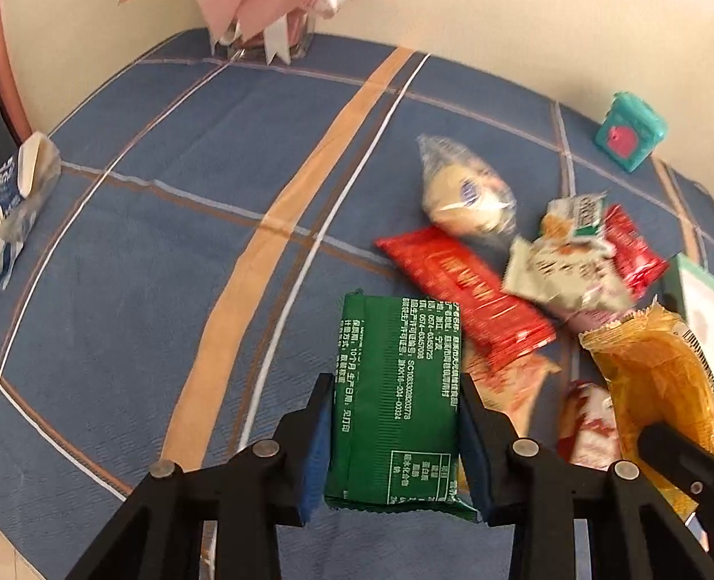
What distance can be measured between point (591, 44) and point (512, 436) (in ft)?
1.68

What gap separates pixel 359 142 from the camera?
28.9 cm

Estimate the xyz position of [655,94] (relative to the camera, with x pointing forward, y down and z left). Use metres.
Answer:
(0.307, -0.294, -0.426)

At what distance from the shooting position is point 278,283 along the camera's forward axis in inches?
8.56

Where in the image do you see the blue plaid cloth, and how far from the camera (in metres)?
(176, 199), 0.245 metres

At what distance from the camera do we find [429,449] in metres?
0.10

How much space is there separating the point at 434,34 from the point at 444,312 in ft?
1.51

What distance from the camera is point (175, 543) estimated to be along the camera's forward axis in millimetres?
49

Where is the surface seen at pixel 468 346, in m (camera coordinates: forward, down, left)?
(0.186, 0.031, -0.062)

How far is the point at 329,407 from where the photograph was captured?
10.3 cm

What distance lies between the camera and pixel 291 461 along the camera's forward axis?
3.01 inches

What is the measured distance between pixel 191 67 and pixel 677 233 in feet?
2.16

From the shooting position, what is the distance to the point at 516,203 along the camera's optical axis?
0.889 feet

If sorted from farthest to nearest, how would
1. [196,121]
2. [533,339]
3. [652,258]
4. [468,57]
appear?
[468,57]
[196,121]
[652,258]
[533,339]

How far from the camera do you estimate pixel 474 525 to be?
0.15 meters

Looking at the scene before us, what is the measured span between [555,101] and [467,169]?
1.097 ft

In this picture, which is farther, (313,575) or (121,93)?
(121,93)

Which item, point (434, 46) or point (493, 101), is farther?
point (434, 46)
